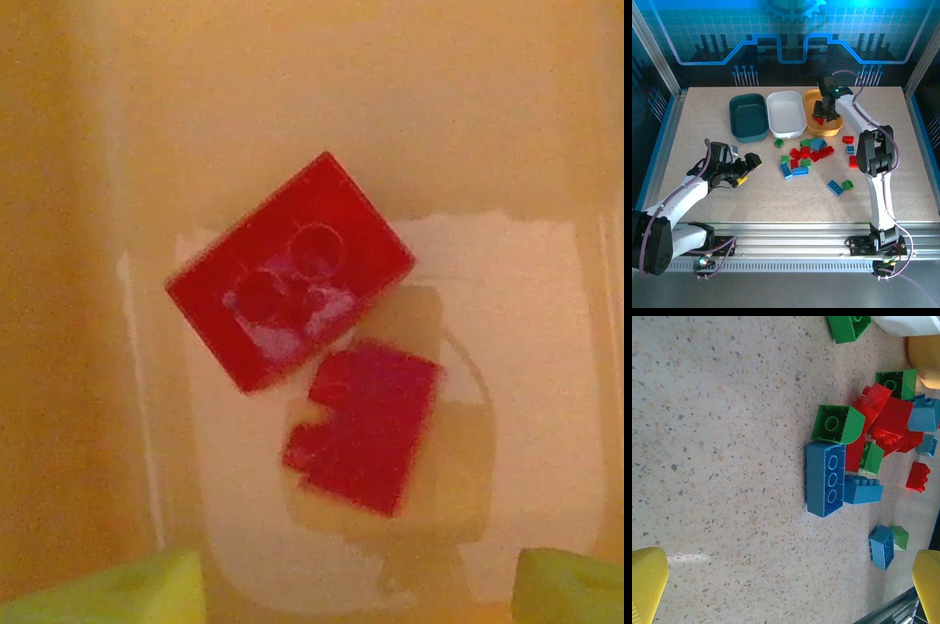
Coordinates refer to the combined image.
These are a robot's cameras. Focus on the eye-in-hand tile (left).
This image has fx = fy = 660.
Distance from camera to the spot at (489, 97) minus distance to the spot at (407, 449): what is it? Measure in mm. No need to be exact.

28

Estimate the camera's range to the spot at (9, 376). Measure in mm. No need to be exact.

136

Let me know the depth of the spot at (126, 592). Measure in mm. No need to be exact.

76

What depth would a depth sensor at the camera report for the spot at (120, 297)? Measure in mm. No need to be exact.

174

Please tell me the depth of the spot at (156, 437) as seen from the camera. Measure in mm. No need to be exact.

173

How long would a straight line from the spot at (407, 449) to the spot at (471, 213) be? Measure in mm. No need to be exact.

64

